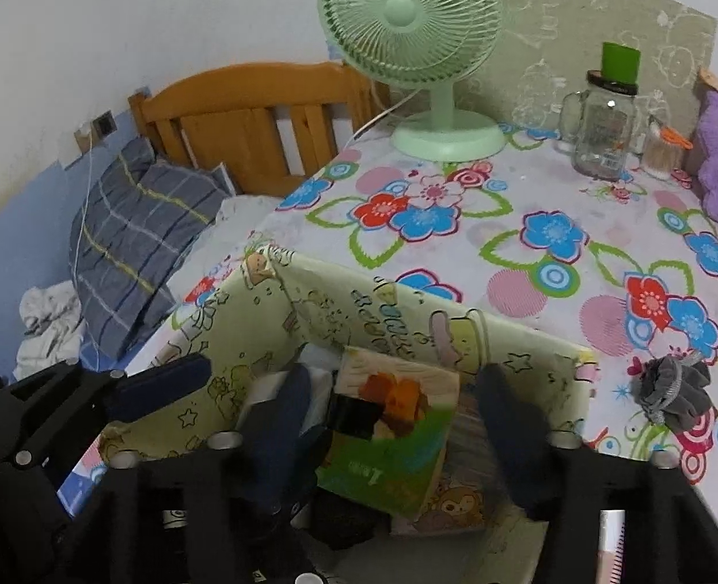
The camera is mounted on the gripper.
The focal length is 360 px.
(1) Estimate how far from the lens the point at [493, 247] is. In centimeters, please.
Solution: 32.6 cm
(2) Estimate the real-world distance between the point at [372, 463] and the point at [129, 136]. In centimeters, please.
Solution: 136.8 cm
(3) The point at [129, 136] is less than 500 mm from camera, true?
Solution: no
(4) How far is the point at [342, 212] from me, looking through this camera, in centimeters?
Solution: 40.5 cm
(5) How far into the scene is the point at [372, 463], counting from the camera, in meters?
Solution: 0.142 m
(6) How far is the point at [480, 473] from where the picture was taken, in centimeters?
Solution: 16.4 cm
